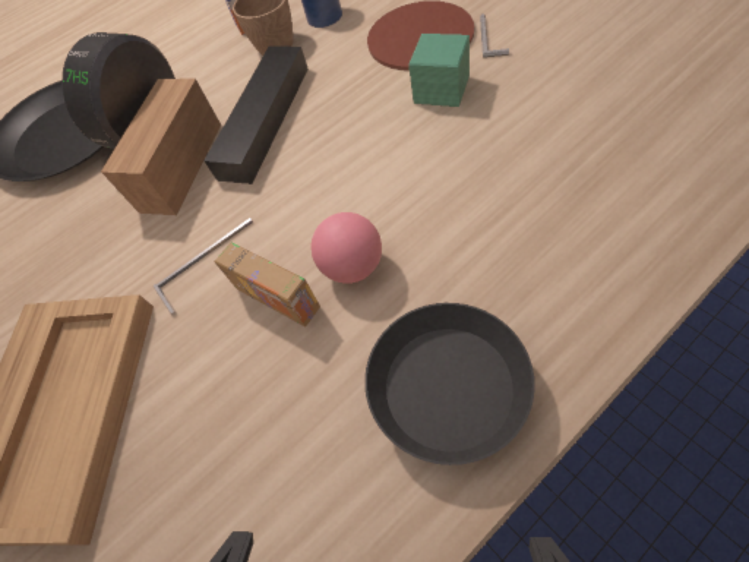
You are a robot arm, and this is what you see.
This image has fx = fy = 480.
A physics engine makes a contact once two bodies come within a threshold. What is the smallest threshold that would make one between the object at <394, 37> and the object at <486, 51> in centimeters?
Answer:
~0.5 centimeters
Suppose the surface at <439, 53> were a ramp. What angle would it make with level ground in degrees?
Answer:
~0°
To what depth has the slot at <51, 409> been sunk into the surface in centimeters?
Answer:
~0.8 centimeters
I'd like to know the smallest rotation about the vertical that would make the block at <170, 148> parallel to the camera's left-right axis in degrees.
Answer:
~79°
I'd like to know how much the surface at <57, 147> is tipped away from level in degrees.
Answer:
~0°
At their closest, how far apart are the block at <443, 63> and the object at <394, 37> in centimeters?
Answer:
~0.6 centimeters
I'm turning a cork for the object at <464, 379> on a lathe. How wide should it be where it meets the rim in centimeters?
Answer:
~8.2 centimeters
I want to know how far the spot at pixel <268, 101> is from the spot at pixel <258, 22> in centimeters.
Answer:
~8.6 centimeters
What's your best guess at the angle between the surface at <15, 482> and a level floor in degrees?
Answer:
~1°
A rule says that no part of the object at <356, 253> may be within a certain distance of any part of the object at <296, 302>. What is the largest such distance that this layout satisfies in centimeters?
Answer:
~1.3 centimeters
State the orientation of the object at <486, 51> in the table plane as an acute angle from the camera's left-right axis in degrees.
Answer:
~86°
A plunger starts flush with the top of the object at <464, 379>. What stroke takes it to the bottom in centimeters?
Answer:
~1.5 centimeters
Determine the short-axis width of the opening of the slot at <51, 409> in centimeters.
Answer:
~4.1 centimeters
